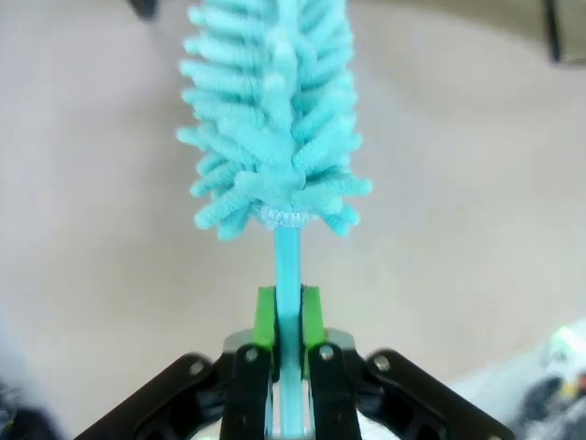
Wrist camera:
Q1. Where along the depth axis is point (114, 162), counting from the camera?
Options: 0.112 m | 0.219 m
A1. 0.219 m

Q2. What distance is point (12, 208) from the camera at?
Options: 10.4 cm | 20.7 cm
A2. 20.7 cm

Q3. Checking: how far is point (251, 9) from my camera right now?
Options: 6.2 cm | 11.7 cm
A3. 11.7 cm

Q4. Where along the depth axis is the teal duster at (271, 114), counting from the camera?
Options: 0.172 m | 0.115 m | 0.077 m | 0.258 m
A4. 0.115 m

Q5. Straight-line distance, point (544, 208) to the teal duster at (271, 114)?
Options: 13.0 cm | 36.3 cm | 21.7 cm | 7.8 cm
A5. 36.3 cm

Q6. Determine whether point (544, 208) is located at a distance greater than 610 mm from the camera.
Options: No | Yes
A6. No

